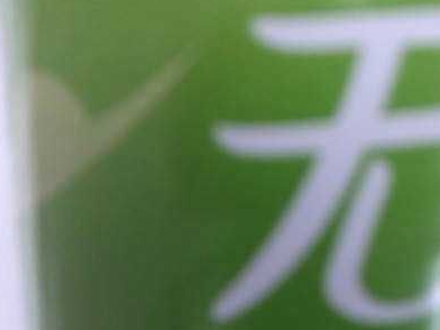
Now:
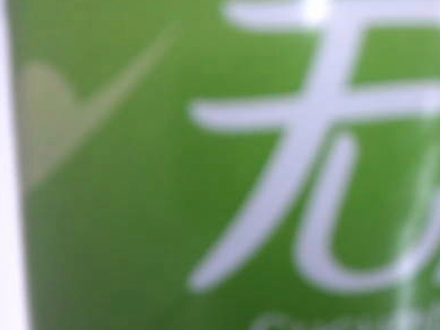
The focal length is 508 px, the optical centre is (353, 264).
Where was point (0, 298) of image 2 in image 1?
out of view
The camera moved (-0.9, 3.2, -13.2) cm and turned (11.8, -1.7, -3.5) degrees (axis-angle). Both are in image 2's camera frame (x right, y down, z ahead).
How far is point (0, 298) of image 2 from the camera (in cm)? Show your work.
Match in image 1: out of view, so can't triangulate
Estimated depth ~ 24.9 cm
